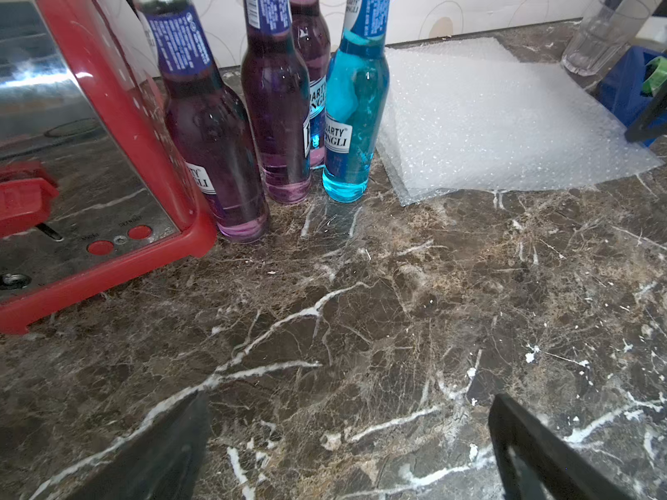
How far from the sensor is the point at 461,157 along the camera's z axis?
36.6 cm

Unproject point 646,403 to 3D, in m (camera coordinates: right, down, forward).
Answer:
(0.299, 0.137, 0.248)

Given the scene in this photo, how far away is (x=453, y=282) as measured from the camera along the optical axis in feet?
0.965

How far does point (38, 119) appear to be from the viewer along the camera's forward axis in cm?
15.6

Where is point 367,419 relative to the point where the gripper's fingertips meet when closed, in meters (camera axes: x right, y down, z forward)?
(0.024, 0.084, 0.141)

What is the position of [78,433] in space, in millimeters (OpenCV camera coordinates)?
(-194, 132, 226)

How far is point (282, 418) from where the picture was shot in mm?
235

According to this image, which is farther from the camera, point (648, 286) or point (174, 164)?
point (648, 286)

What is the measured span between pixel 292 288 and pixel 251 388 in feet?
0.296

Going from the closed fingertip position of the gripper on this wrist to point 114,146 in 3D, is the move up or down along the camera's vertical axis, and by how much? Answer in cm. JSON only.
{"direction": "up", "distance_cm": 11.0}

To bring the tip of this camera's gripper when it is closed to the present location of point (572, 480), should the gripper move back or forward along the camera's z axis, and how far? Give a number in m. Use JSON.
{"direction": "back", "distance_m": 0.037}

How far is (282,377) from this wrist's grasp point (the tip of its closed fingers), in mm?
169

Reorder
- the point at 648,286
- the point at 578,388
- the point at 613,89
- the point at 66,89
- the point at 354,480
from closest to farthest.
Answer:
the point at 66,89
the point at 354,480
the point at 578,388
the point at 648,286
the point at 613,89

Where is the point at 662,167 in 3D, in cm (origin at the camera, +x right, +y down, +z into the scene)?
(49.3, -11.5, 38.9)

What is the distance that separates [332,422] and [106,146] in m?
0.245

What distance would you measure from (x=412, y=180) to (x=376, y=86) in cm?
14.8

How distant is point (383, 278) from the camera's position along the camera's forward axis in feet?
0.959

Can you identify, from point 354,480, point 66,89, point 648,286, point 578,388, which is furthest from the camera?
point 648,286

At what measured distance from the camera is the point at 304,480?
217 mm

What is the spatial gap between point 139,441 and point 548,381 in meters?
0.319

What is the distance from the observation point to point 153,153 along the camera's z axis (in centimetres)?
20.0

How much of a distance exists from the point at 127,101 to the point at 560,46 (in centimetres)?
72.8

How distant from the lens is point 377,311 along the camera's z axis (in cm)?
27.7

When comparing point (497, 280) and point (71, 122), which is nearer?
point (71, 122)

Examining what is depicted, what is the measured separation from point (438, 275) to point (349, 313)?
0.348 feet

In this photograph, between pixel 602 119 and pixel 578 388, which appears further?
pixel 602 119

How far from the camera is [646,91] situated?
0.382 metres
